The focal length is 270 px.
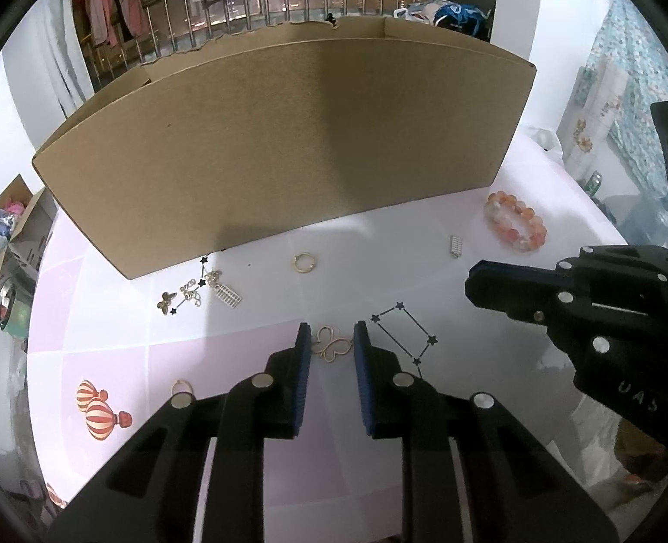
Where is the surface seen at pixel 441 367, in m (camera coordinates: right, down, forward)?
(0.052, 0.047, 0.116)

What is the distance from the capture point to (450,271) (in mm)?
143

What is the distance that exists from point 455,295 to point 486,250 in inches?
1.66

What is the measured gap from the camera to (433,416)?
0.062 meters

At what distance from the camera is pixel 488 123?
127 mm

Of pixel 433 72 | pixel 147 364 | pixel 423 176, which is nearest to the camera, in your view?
pixel 433 72

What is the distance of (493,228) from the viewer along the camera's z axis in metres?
0.160

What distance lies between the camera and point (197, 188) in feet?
0.365

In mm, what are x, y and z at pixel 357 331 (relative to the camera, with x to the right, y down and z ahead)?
(10, 26, 115)

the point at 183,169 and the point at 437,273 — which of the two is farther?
the point at 437,273

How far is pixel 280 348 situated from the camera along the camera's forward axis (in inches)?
4.86

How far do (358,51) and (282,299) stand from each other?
4.84 inches

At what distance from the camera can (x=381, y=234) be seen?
0.522 feet

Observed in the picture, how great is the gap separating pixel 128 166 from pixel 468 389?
7.45 inches

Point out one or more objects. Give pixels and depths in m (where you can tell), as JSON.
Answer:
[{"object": "round worktop", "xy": [115, 337], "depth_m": 0.122}, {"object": "chain", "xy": [190, 293]}, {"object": "butterfly", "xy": [332, 349], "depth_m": 0.123}]

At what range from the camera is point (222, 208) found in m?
0.128

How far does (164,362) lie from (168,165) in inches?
3.95
